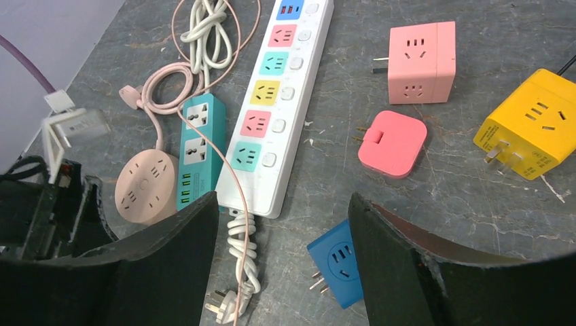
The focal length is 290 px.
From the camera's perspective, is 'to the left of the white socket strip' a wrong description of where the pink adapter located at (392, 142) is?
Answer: Yes
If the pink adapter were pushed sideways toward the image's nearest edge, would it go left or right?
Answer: Right
